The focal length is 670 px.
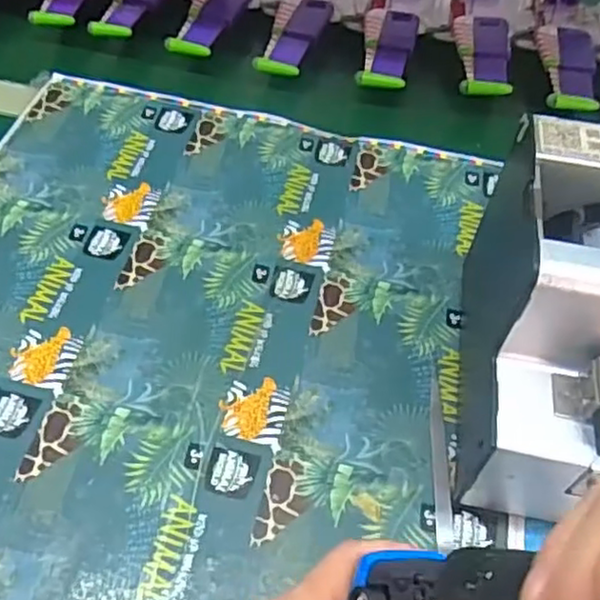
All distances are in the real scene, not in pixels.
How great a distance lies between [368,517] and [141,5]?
1.704ft

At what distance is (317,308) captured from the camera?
18.35 inches

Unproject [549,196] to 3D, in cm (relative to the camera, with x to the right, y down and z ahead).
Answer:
(14.0, -5.8, 37.7)

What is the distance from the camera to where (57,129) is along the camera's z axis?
0.56m

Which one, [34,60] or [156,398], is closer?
[156,398]

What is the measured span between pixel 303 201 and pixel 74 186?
0.590ft

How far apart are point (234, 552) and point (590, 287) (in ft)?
0.75

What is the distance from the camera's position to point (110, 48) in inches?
26.26

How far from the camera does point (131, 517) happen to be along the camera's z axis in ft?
1.21

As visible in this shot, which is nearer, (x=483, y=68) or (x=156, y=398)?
(x=156, y=398)

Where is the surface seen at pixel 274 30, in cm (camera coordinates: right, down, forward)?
(-2.4, -25.7, 63.6)

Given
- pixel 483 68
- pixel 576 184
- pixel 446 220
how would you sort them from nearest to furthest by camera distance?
pixel 576 184 < pixel 446 220 < pixel 483 68

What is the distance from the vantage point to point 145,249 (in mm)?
488

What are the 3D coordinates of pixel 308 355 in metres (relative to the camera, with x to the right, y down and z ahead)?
(0.005, 0.037, 0.442)

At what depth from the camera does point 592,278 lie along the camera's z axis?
0.31 m

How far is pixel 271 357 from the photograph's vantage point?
1.440 feet

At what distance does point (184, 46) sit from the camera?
1.994 ft

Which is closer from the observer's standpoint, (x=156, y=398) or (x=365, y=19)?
(x=156, y=398)

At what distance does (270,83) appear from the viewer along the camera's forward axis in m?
0.67

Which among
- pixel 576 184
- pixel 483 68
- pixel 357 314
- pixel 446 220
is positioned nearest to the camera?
pixel 576 184

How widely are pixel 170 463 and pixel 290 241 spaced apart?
19.0cm

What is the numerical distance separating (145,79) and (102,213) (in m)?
0.22

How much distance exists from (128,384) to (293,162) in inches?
9.36
